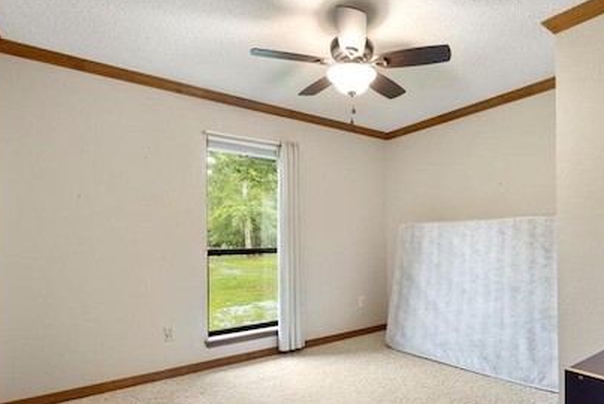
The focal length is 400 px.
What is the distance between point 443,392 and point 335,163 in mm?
2710

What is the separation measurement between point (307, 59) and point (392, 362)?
8.88 ft

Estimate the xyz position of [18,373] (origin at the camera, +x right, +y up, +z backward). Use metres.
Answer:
(-1.87, -1.17, -2.94)

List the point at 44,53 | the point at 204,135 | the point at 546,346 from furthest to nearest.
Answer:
the point at 204,135 → the point at 44,53 → the point at 546,346

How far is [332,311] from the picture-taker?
4.39m

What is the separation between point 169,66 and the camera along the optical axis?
340 cm

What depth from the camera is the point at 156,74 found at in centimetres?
357

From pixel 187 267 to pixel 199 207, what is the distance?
21.2 inches

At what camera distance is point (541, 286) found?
279 cm

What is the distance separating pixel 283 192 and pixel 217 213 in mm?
666

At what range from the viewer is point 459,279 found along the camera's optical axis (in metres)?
3.52

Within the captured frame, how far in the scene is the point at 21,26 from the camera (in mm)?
2888

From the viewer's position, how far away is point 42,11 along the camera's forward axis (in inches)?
106

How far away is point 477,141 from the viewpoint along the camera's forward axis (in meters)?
3.92

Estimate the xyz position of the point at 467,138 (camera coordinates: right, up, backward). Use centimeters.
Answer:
(176, 67, -404)

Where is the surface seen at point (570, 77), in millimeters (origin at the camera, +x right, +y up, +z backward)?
(1612, 752, -2224)

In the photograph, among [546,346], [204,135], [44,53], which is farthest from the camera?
[204,135]

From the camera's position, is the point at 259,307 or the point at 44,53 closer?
the point at 44,53

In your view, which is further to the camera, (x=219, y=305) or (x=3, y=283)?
(x=219, y=305)

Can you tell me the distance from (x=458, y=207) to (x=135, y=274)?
3119mm

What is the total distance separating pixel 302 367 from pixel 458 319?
150 centimetres

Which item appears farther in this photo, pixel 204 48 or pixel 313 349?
pixel 313 349

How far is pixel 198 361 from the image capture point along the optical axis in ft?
11.7
